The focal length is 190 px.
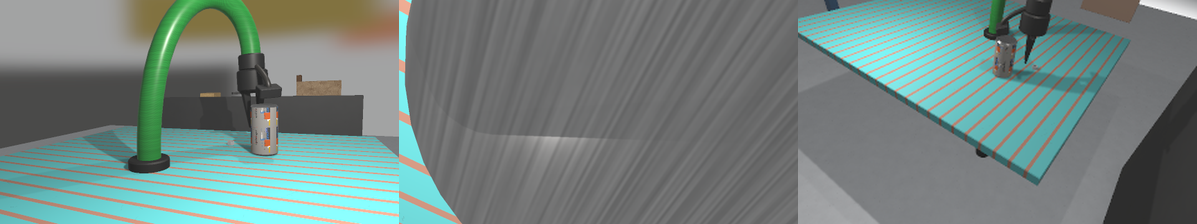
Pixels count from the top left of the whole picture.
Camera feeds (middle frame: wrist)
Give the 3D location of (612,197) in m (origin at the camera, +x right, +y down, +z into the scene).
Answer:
(0.002, 0.011, 0.024)

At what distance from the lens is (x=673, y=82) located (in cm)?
1.9

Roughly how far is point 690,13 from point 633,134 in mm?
13

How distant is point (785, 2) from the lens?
0.054ft

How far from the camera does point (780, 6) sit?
0.054 ft

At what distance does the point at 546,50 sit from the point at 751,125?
2.3 centimetres

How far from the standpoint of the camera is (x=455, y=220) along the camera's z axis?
7.66 inches

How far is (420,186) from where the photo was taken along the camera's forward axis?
0.183 meters

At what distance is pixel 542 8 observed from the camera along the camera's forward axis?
0.018 metres

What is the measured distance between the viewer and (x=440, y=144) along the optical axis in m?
0.023

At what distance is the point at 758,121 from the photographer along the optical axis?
0.78 inches

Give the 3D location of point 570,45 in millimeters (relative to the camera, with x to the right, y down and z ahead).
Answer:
(-3, -7, 19)
